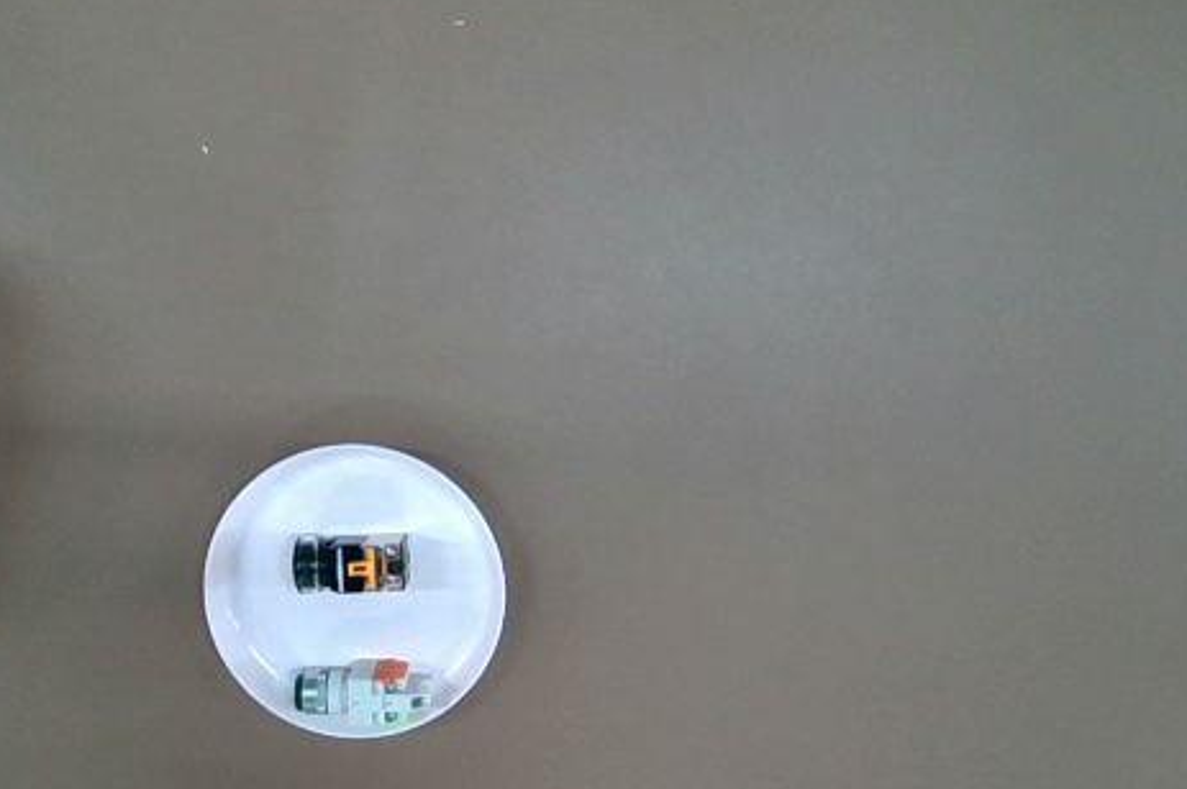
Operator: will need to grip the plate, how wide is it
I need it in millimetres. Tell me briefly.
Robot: Roughly 183 millimetres.
